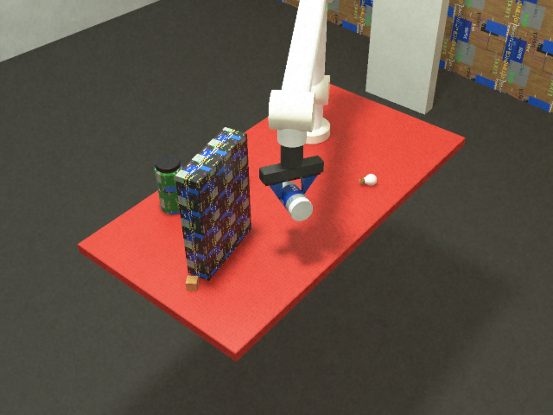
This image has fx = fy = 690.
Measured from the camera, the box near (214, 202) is 4.9 feet away.
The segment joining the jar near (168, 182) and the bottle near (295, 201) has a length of 1.2 feet.
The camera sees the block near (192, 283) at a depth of 5.1 feet.
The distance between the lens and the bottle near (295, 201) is 5.0 feet.
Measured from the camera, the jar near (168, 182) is 5.5 feet away.
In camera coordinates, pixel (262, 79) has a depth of 13.0 feet.
